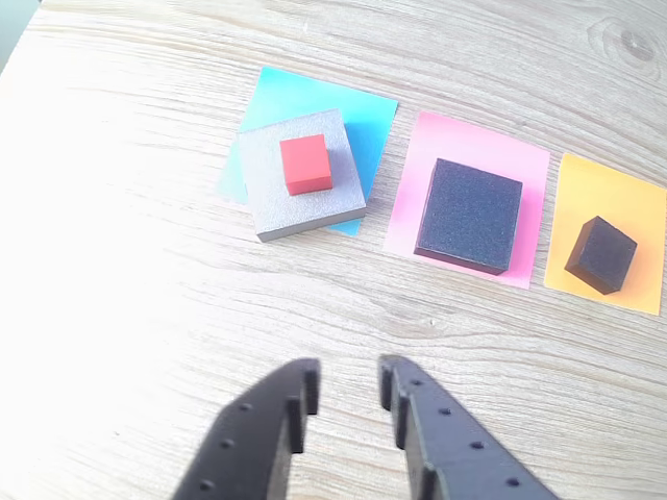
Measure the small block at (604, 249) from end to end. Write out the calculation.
True size ≈ 5.7 cm
Opposite edges: (590, 285), (614, 227)
Apparent size = √((614 - 590)² + (285 - 227)²) = 63 px
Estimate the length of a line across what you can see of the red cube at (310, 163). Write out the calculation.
True size ≈ 3.9 cm
Opposite edges: (284, 168), (329, 161)
Apparent size = √((329 - 284)² + (168 - 161)²) = 46 px
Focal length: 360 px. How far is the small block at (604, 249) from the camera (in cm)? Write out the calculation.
Distance from the camera = focal length · true size / apparent size = 360 · 5.7 / 63 = 32.6 cm
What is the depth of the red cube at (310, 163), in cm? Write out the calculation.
Distance from the camera = focal length · true size / apparent size = 360 · 3.9 / 46 = 30.5 cm
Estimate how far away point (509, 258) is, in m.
0.319
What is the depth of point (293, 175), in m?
0.303
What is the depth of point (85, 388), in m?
0.301
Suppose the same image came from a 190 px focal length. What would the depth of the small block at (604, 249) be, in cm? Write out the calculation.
Distance from the camera = focal length · true size / apparent size = 190 · 5.7 / 63 = 17.2 cm
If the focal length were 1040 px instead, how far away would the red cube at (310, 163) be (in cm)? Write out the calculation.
Distance from the camera = focal length · true size / apparent size = 1040 · 3.9 / 46 = 88.2 cm
